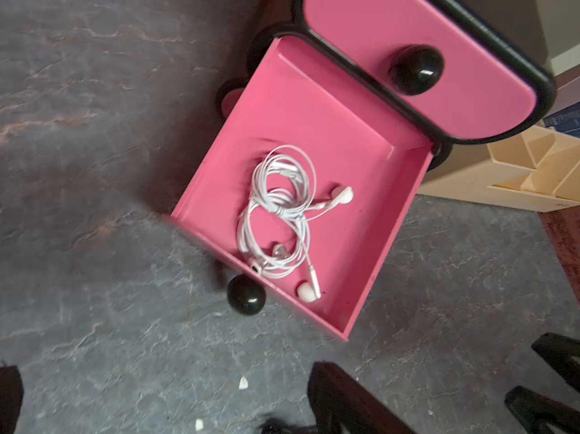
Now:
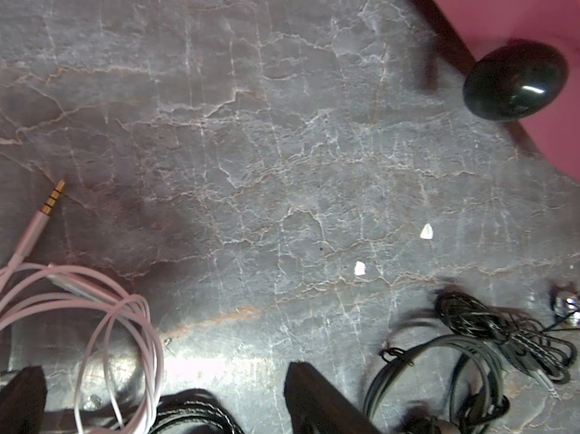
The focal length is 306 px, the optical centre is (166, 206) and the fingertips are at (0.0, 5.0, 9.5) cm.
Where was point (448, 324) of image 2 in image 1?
out of view
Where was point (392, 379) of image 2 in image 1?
out of view
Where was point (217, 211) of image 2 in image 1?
[89, 411]
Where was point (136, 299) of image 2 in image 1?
out of view
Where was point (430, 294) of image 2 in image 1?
[256, 430]
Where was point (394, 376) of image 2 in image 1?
out of view
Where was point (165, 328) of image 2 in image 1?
out of view
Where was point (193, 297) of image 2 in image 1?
out of view
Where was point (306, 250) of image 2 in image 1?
[157, 422]
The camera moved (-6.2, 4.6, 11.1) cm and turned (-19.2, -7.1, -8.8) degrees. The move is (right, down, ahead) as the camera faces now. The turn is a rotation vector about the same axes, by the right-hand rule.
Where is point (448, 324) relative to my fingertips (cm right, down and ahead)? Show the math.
Same point in image 1: out of view, so can't triangulate
Depth by eye ≈ 16.4 cm
Right of the camera ≈ 15.2 cm
Down from the camera ≈ 6.0 cm
Offset = (right, down, depth) - fingertips = (15.2, 6.0, 16.4) - (0.0, 5.0, 9.5) = (15.2, 1.0, 6.9) cm
Between the fingers? no
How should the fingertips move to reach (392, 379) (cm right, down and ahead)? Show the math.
Same point in image 1: out of view, so can't triangulate
Depth by eye ≈ 15.3 cm
Right of the camera ≈ 11.4 cm
Down from the camera ≈ 8.1 cm
Offset = (right, down, depth) - fingertips = (11.4, 8.1, 15.3) - (0.0, 5.0, 9.5) = (11.4, 3.1, 5.8) cm
Between the fingers? no
